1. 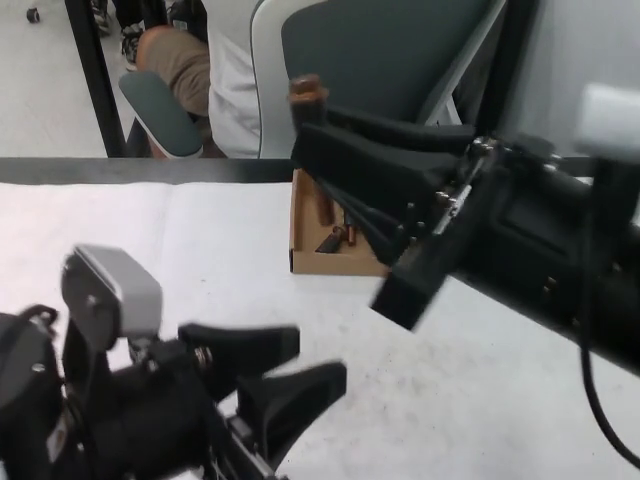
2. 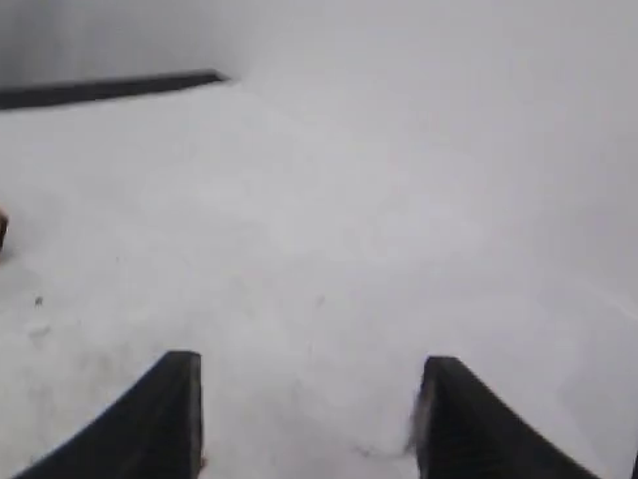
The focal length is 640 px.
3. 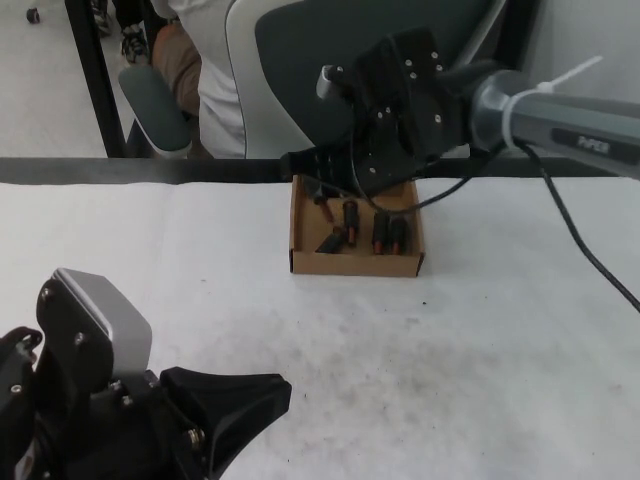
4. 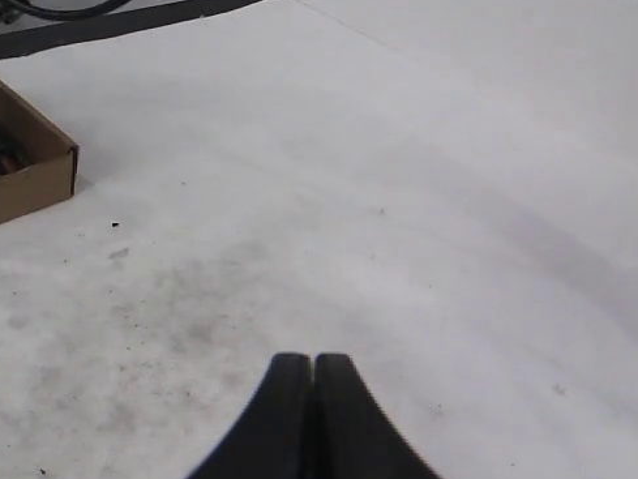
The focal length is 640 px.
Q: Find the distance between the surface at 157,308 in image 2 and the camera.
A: 0.440 metres
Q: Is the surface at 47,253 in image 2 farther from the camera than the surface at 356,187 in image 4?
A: No
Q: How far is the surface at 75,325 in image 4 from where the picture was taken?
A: 0.358 metres
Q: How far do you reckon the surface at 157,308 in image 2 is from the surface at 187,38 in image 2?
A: 0.561 metres
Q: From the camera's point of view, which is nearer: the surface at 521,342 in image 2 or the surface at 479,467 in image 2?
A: The surface at 479,467 in image 2
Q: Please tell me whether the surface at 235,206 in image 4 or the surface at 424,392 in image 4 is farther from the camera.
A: The surface at 235,206 in image 4
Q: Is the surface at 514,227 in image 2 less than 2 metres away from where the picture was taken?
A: Yes
